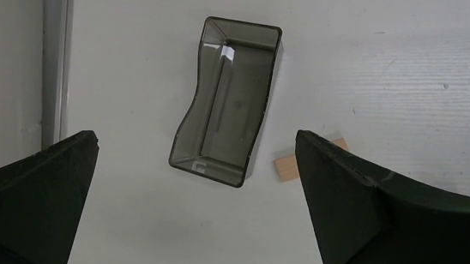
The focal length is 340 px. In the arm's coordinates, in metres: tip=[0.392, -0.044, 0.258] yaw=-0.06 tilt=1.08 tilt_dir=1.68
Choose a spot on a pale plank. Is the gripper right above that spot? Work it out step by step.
Pale plank: pixel (290, 166)
Where the gripper would land: (267, 149)
Error right in the image ≈ 0.024 m
Error up in the image ≈ -0.019 m
Image right, in the arm's axes = (cos(yaw), sin(yaw)) = (cos(-0.06), sin(-0.06)) = (0.998, -0.060)
Image up, in the arm's axes = (-sin(yaw), cos(yaw)) = (0.060, 0.998)
Move = error right · image right + error up · image up = 0.024 · (0.998, -0.060) + (-0.019) · (0.060, 0.998) = (0.023, -0.020) m
Goal = tip + move = (0.392, -0.044) + (0.023, -0.020) = (0.415, -0.064) m
Length of the move = √(0.023² + (-0.020)²) = 0.030 m
Lined up (within 0.02 m)? 0.030 ≥ 0.02, so no
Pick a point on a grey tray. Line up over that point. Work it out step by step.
Grey tray: pixel (228, 99)
Where the gripper would land: (267, 149)
Error right in the image ≈ -0.044 m
Error up in the image ≈ 0.058 m
Image right, in the arm's axes = (cos(yaw), sin(yaw)) = (cos(-0.06), sin(-0.06)) = (0.998, -0.060)
Image up, in the arm's axes = (-sin(yaw), cos(yaw)) = (0.060, 0.998)
Move = error right · image right + error up · image up = -0.044 · (0.998, -0.060) + 0.058 · (0.060, 0.998) = (-0.040, 0.061) m
Goal = tip + move = (0.392, -0.044) + (-0.040, 0.061) = (0.352, 0.017) m
Length of the move = √((-0.040)² + 0.061²) = 0.073 m
Lined up already (within 0.02 m)? 0.073 ≥ 0.02, so no
